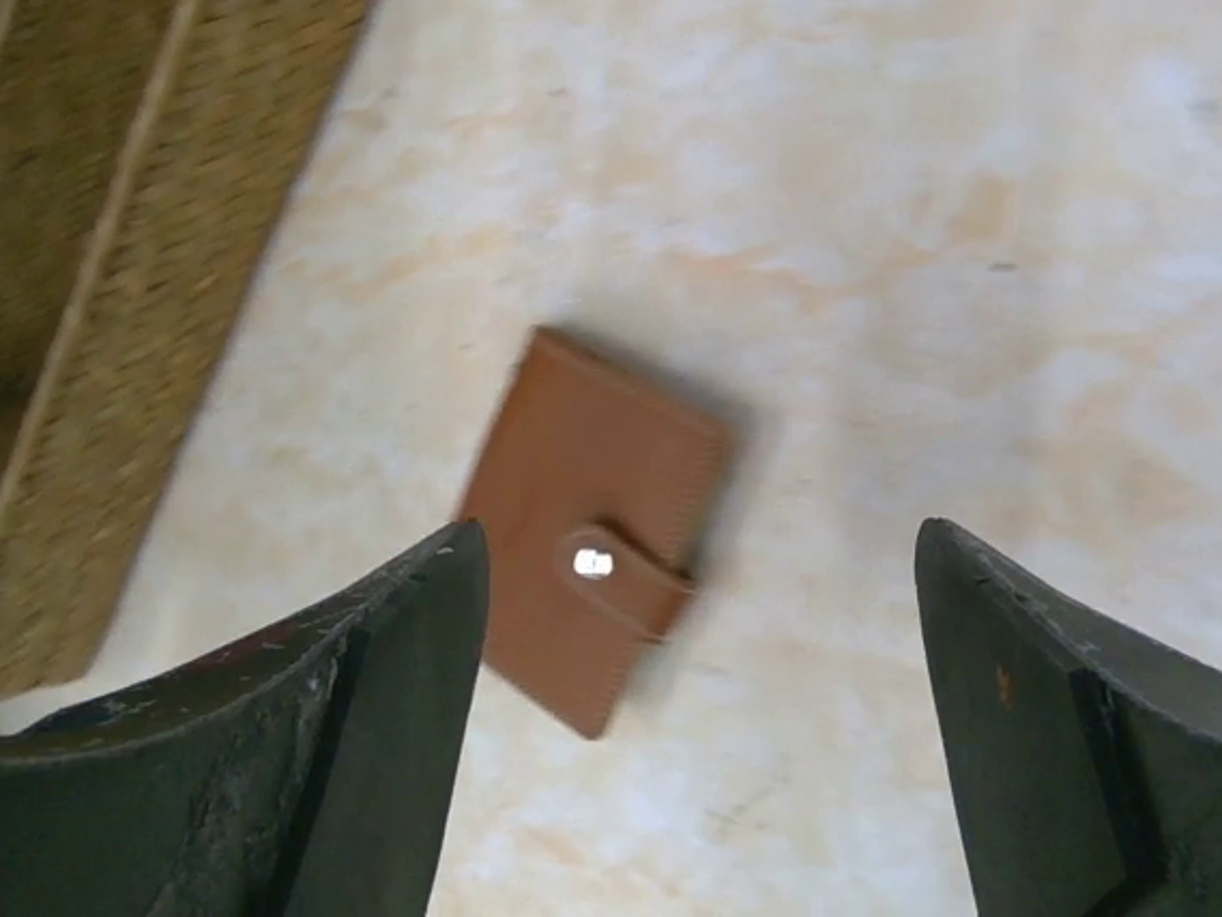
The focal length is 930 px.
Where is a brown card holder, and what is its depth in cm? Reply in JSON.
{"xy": [602, 460], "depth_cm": 27.4}
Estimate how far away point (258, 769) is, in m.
0.073
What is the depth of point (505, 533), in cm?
29.1
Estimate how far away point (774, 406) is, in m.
0.272
